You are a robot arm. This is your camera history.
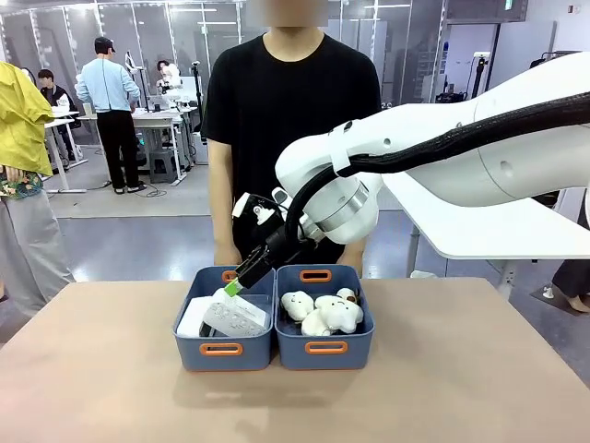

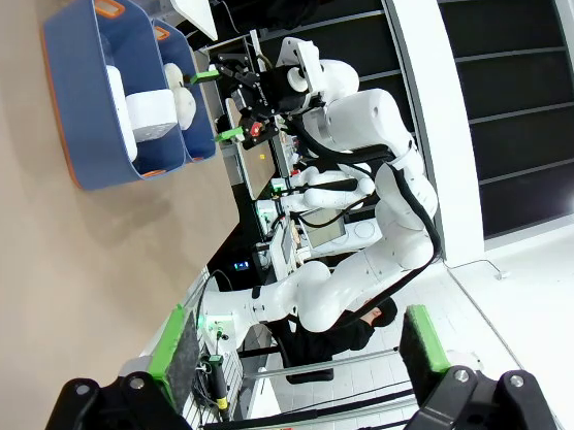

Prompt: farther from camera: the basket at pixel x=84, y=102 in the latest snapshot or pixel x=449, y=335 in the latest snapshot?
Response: It's pixel x=449, y=335 in the latest snapshot.

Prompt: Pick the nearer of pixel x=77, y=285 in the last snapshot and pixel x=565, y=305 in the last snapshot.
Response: The closer one is pixel x=77, y=285 in the last snapshot.

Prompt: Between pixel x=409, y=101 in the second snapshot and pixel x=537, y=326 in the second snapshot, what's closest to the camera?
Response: Pixel x=537, y=326 in the second snapshot is nearer the lens.

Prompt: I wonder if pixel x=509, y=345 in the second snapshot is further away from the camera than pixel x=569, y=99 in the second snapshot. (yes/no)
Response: no

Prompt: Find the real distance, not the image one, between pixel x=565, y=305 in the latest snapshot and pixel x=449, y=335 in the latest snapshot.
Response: Just about 1.21 meters.

